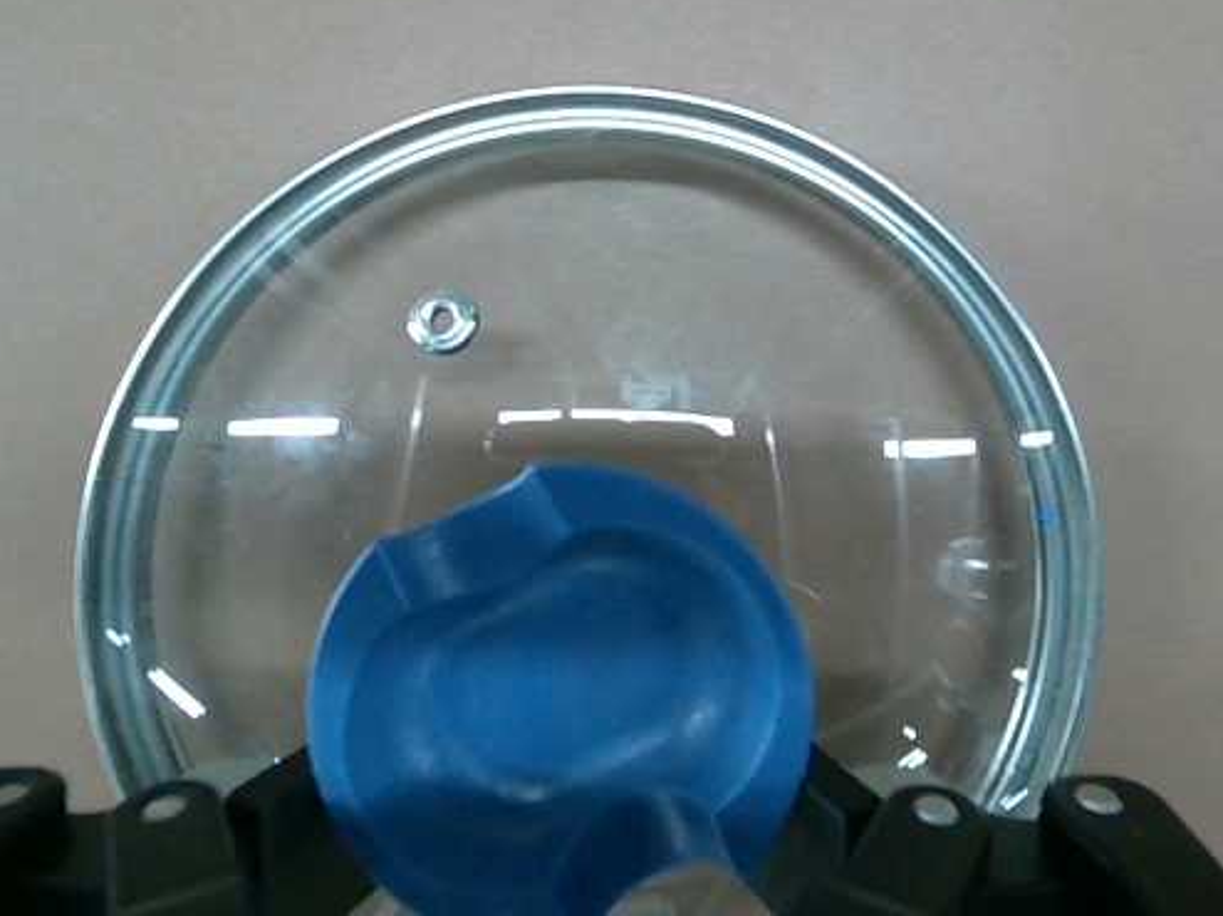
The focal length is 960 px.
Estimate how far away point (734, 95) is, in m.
0.184
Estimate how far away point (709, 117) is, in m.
0.178
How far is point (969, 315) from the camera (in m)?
0.174
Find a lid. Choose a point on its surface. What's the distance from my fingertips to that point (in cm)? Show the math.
Where the fingertips would meet: pixel (578, 695), depth ≈ 16.4 cm
Lid: pixel (662, 285), depth ≈ 17.7 cm
Forward = object depth − fingertip depth = 17.7 − 16.4 = 1.3 cm
Right of the fingertips ≈ 1.5 cm
Down from the fingertips ≈ -7.1 cm
Total distance = √(forward² + right² + down²) = √(1.3² + 1.5² + (-7.1)²) = 7.4 cm
